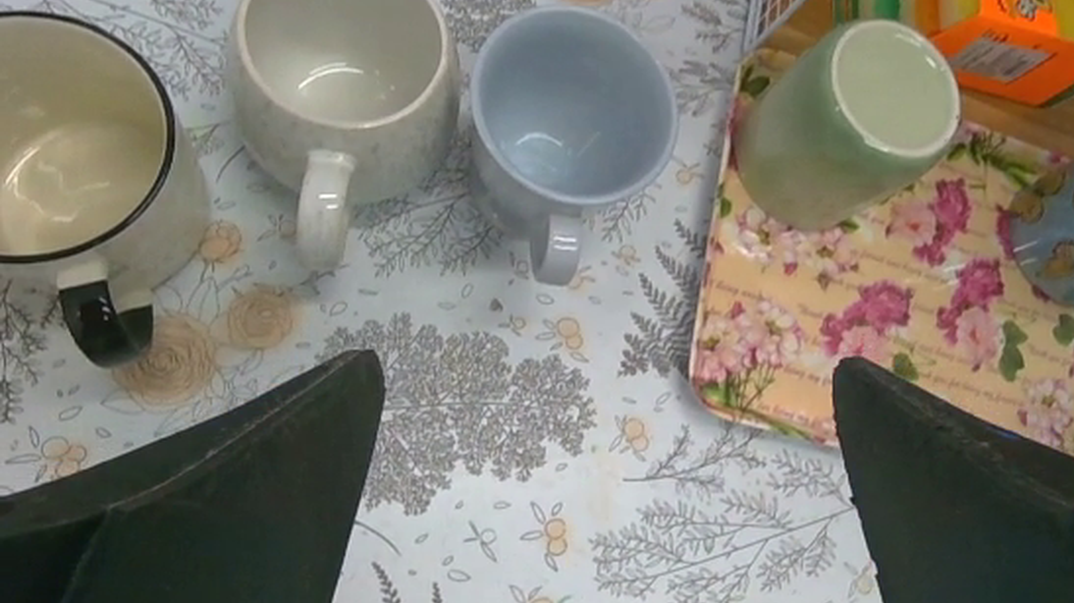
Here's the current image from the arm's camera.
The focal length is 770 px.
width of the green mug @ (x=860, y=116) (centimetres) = 7.7
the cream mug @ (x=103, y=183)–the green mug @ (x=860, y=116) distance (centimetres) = 33.7
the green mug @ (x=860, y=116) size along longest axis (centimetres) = 11.5
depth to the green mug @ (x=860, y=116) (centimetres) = 35.1
